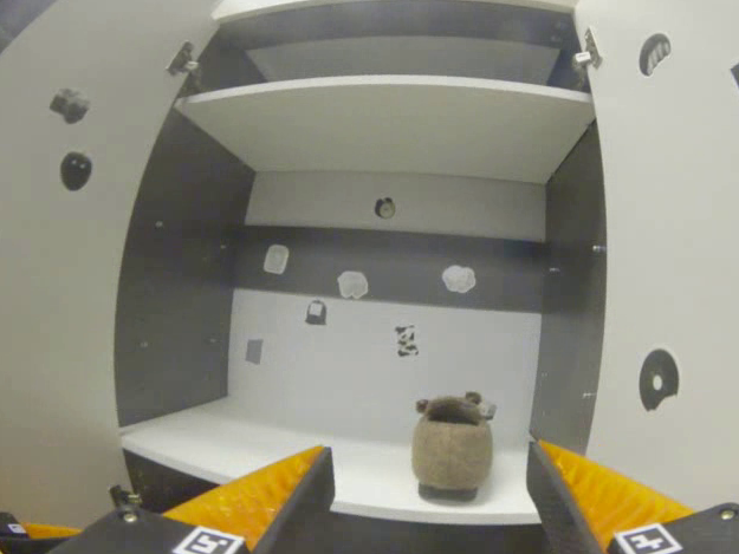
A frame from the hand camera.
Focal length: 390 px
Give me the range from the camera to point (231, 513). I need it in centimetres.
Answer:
8.6
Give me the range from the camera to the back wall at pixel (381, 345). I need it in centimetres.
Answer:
55.6
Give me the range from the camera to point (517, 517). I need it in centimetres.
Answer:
24.6
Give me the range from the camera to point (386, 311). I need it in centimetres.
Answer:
56.1
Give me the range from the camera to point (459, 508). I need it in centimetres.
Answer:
26.6
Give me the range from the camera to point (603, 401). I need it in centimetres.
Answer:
22.9
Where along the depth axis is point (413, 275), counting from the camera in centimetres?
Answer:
55.9
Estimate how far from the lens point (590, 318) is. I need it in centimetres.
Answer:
31.7
